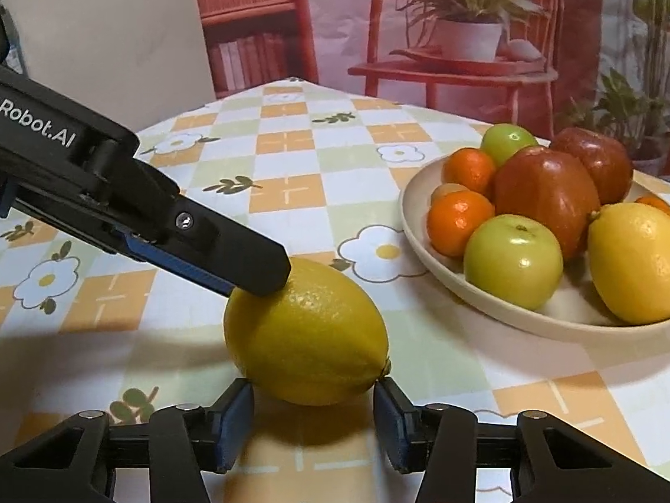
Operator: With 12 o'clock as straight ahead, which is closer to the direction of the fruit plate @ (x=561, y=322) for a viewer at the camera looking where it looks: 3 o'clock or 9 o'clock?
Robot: 3 o'clock
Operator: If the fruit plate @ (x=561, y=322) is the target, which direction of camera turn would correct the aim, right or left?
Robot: right
